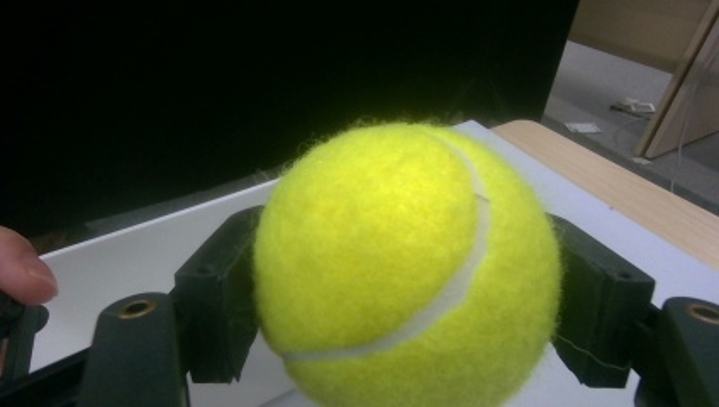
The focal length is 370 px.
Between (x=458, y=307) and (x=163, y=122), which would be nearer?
(x=458, y=307)

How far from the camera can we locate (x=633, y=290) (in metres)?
0.068

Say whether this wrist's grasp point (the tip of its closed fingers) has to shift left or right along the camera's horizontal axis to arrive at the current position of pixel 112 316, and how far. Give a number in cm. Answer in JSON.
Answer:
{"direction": "left", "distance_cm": 5.1}

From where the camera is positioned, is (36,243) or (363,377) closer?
(363,377)

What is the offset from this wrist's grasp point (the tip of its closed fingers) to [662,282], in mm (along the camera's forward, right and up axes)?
(172, 227, -55)

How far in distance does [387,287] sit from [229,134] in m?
1.165

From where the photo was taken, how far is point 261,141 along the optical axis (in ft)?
3.934

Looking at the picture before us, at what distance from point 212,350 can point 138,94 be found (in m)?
1.080

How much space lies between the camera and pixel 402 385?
0.063 m

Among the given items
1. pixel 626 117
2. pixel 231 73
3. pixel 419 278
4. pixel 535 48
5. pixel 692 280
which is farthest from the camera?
pixel 626 117

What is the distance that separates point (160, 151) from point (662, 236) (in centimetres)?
115.0

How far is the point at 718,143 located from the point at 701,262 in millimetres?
1806

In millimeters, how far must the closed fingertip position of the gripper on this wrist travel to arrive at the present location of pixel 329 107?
1161

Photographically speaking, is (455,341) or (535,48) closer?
(455,341)

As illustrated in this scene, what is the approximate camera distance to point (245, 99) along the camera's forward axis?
1077 mm

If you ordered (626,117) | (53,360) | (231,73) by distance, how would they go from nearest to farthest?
(53,360) < (231,73) < (626,117)

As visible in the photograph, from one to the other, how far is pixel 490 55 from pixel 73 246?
56.93 inches

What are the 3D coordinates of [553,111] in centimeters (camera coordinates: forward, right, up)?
(188.5, 100.1, 47.4)

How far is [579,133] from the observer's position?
5.603 ft

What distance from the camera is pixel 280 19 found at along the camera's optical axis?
970 mm

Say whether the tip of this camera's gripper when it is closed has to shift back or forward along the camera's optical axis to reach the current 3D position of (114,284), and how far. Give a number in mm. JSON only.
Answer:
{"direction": "forward", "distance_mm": 110}

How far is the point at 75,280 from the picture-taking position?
21.1 centimetres

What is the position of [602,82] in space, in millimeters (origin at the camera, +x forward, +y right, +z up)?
(2105, 1404, 696)

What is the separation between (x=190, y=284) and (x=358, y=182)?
0.036m

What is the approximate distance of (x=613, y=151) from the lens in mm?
1587

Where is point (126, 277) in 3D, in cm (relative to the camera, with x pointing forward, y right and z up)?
(22.3, -14.2, -4.5)

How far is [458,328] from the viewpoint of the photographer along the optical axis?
62 millimetres
